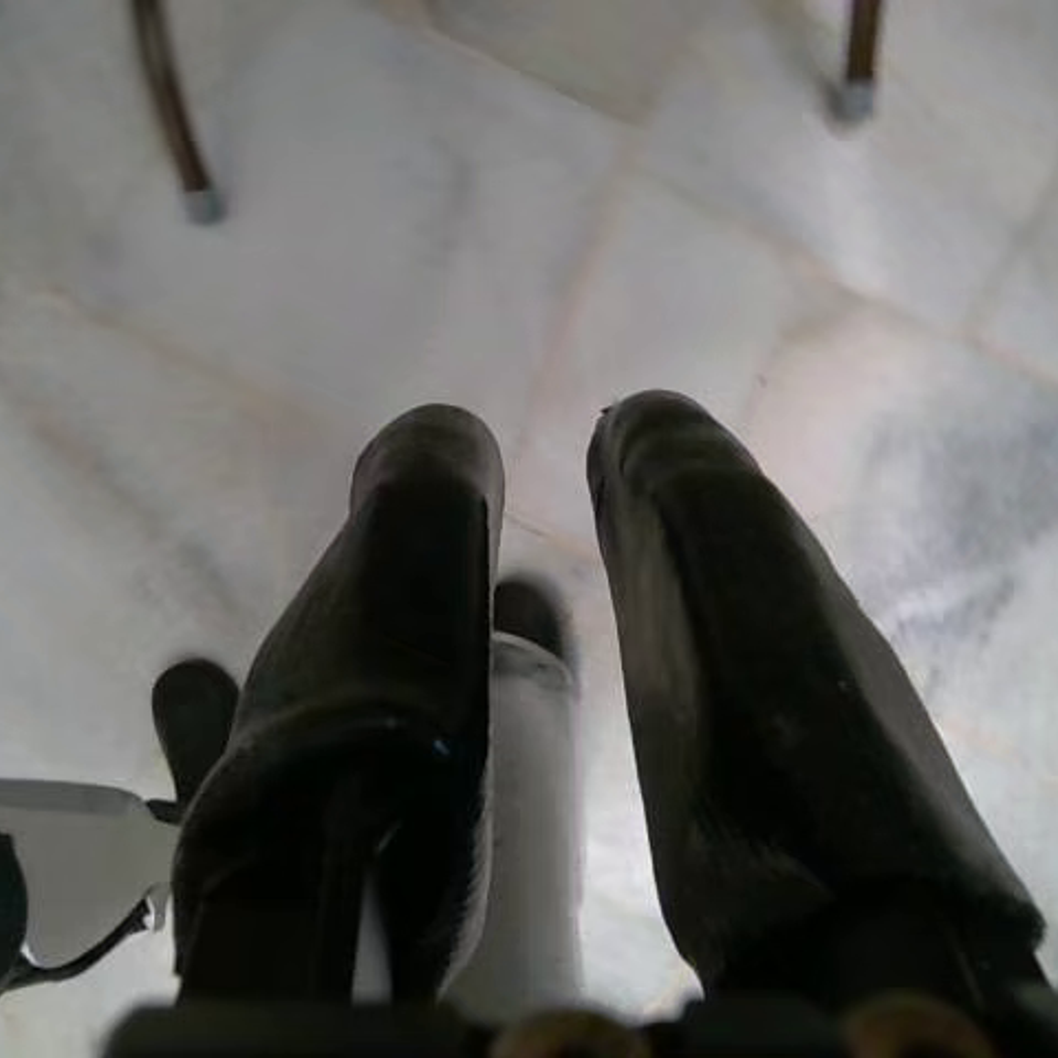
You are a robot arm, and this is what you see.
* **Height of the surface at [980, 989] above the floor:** 22.9 inches
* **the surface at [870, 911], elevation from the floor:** 22.6 inches
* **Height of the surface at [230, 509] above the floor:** 0.0 inches
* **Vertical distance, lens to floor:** 25.7 inches
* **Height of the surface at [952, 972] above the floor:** 22.9 inches
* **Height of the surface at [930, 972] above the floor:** 22.9 inches
